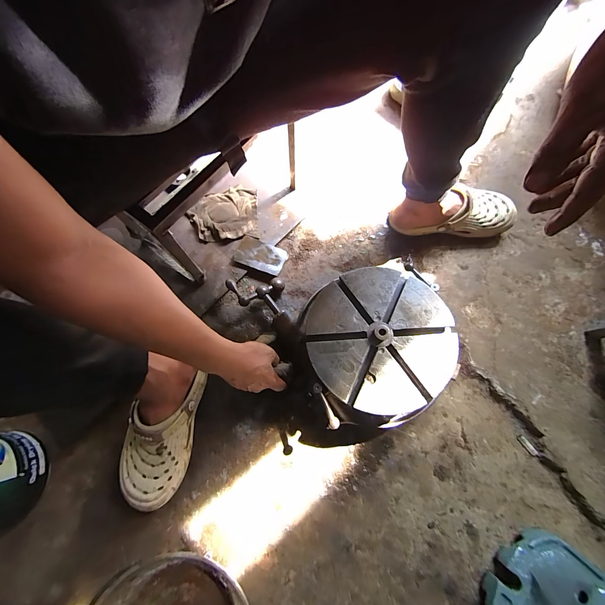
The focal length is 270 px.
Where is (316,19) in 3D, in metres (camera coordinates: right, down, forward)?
(0.016, -0.324, 0.305)

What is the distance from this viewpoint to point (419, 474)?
0.505 metres

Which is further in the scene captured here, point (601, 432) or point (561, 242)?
point (561, 242)

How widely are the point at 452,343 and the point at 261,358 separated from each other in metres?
0.315

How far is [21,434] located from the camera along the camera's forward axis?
507 mm

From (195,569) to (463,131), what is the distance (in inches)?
31.91

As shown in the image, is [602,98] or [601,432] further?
[601,432]

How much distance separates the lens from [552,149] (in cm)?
19.0

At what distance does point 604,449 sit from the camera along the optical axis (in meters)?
0.501

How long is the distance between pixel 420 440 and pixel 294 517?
276 millimetres

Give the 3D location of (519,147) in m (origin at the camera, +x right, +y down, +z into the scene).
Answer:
(0.611, -0.437, 0.751)

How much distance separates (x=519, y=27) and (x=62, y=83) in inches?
16.01

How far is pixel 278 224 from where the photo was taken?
2.120 feet

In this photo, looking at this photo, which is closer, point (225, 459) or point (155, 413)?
point (155, 413)

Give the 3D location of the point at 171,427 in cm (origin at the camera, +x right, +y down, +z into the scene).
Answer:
(-21.5, 20.5, 43.6)

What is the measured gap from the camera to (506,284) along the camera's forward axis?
1.955 ft

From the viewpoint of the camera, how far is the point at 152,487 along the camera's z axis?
1.439 ft

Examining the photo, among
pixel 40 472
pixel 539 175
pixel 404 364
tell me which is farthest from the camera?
pixel 40 472

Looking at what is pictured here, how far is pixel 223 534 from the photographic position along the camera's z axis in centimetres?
47.4

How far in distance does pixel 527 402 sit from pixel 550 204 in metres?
0.460

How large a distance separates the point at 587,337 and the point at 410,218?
44.0 centimetres

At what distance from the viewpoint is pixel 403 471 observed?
1.658 ft

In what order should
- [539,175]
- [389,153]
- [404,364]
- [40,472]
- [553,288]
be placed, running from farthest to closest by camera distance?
[389,153] → [553,288] → [40,472] → [404,364] → [539,175]
